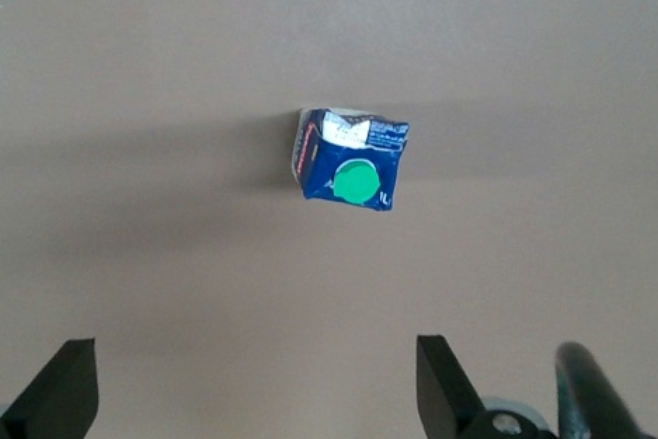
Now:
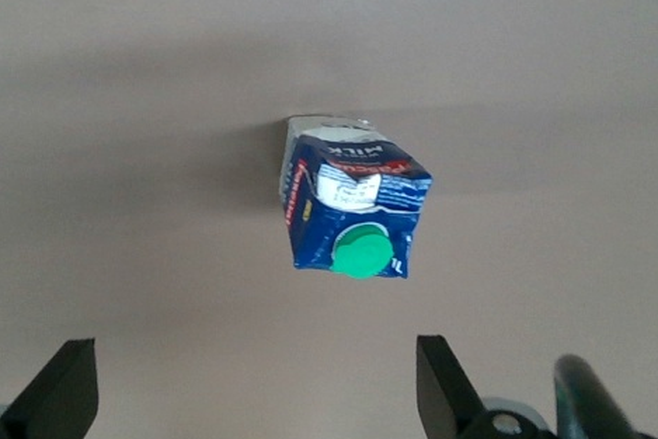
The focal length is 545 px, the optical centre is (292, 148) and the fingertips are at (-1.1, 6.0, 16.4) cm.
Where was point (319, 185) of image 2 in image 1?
[323, 128]
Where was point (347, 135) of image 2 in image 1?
[347, 110]
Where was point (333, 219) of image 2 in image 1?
[334, 153]
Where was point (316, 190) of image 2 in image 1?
[321, 132]
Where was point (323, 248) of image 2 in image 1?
[326, 178]
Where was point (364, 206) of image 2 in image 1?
[357, 144]
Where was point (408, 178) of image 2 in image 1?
[391, 124]
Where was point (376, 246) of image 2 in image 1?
[367, 176]
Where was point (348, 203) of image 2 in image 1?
[345, 140]
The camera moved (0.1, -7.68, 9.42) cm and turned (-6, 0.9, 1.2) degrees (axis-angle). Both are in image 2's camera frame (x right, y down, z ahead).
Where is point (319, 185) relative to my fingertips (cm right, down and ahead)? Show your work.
In image 1: (323, 128)
Lens distortion: small
Corrected for the turn = (323, 128) rotated by (6, -0.9, -1.2) degrees = (314, 70)
Parallax in y = 70 − 185 = -115 px
Pixels from centre = 70 − 148 = -78 px
Depth = (focal length × move down − pixels from centre × move ahead) / parallax = (545 × (-7.68) − (-78) × 9.42) / (-115) = (-4185.6 − (-734.76)) / (-115) = -3450.84 / (-115) = 30.0 cm
Right of the camera = (x − centre x) × depth / focal length = (319 − 292) × 30.0 / 545 = 1.5 cm
Down from the camera = (y − centre y) × depth / focal length = (185 − 148) × 30.0 / 545 = 2.0 cm
From the fingertips = (right, down, depth) − fingertips = (1.5, 2.0, 30.0) − (-1.1, 6.0, 16.4) = (2.6, -4.0, 13.6) cm
Between the fingers? no
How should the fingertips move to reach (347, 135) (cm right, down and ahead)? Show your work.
In image 1: (347, 110)
Lens distortion: small
Corrected for the turn = (347, 110) rotated by (6, -0.9, -1.2) degrees = (338, 51)
Parallax in y = 51 − 135 = -84 px
Pixels from centre = 51 − 148 = -97 px
Depth = (focal length × move down − pixels from centre × move ahead) / parallax = (545 × (-7.68) − (-97) × 9.42) / (-84) = (-4185.6 − (-913.74)) / (-84) = -3271.86 / (-84) = 39.0 cm
Right of the camera = (x − centre x) × depth / focal length = (347 − 292) × 39.0 / 545 = 3.9 cm
Down from the camera = (y − centre y) × depth / focal length = (135 − 148) × 39.0 / 545 = -0.9 cm
From the fingertips = (right, down, depth) − fingertips = (3.9, -0.9, 39.0) − (-1.1, 6.0, 16.4) = (5.0, -6.9, 22.6) cm
Between the fingers? no
